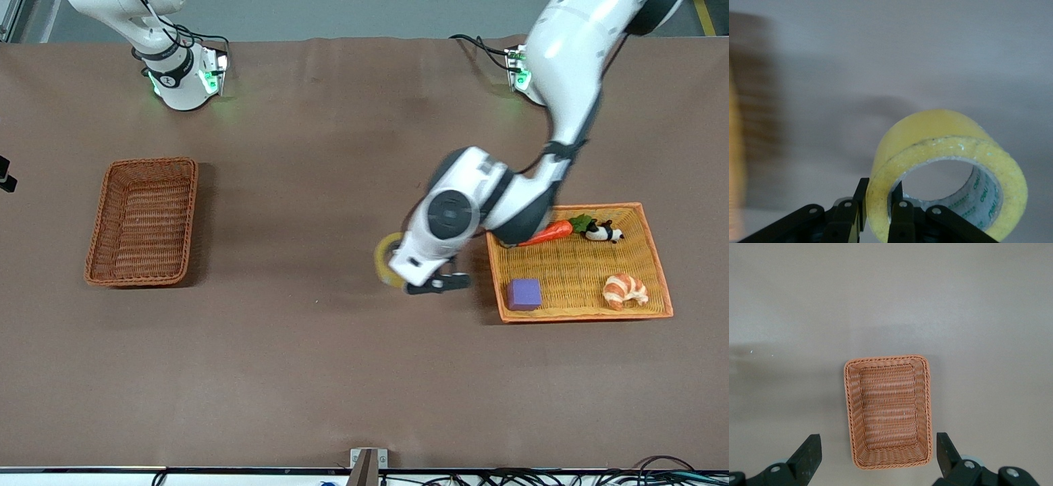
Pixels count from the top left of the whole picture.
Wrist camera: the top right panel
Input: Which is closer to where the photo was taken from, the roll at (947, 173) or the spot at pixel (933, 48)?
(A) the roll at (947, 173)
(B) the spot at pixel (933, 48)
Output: (B)
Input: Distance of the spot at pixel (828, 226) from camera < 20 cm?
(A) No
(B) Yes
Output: (B)
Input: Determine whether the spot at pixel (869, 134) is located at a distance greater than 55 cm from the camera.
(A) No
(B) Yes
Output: (A)
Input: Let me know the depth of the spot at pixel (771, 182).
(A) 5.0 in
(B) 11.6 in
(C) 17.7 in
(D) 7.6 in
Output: (B)
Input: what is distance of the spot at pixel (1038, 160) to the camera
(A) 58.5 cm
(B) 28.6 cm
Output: (B)
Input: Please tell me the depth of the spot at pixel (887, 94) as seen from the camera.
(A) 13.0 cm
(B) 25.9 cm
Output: (B)
